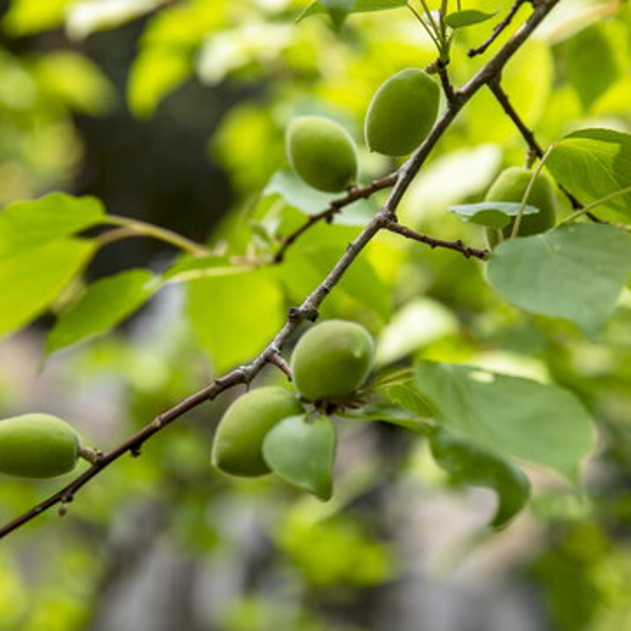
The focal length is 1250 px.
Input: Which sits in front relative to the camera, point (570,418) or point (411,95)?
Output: point (570,418)
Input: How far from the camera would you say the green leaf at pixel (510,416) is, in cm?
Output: That's 34.0 centimeters.
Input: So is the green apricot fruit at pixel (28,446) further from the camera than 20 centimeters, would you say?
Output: Yes
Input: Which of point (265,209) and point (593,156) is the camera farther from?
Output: Looks like point (265,209).
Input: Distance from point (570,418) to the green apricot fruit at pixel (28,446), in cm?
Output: 16.0 centimeters
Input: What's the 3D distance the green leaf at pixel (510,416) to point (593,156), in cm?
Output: approx 10.2 centimeters
